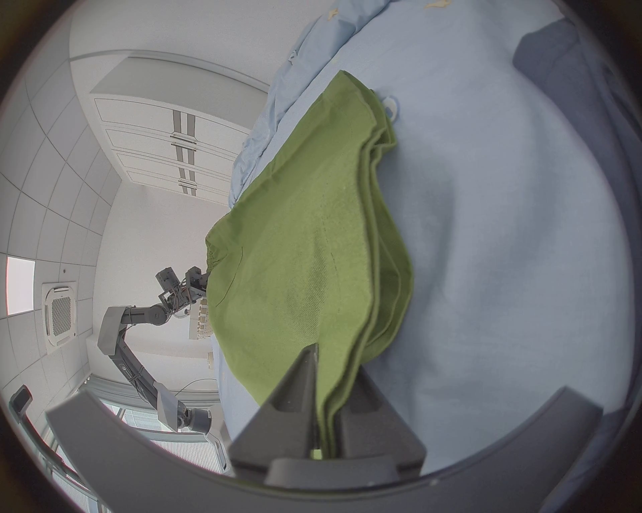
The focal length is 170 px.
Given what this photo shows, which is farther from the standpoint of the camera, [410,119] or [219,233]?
[219,233]

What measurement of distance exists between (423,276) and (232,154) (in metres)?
1.700

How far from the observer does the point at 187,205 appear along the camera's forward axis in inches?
83.60

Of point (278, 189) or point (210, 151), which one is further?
point (210, 151)

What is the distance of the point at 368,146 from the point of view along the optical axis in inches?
3.12

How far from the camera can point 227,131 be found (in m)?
1.011

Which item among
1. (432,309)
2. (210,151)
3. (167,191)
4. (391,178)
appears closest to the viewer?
(432,309)

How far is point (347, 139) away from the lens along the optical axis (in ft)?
0.329

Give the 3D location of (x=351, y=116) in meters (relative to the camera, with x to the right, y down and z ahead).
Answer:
(0.020, -0.091, 0.092)

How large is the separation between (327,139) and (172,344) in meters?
4.009

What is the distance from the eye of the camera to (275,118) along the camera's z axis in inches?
15.75

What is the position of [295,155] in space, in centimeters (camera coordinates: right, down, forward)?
(-2.3, -9.3, 14.4)

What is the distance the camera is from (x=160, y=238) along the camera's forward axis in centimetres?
224.6

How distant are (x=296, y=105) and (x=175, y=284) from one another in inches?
22.19

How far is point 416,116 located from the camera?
73 mm

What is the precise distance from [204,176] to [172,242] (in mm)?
1566

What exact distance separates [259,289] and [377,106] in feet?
0.597

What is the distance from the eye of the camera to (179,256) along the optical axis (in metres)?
2.556

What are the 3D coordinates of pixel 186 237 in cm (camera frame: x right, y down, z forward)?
(-221.7, -32.9, 242.3)

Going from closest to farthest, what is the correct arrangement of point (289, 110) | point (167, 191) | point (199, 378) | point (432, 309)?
point (432, 309)
point (289, 110)
point (167, 191)
point (199, 378)

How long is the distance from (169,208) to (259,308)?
3.016 metres

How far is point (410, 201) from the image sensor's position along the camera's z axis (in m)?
0.073
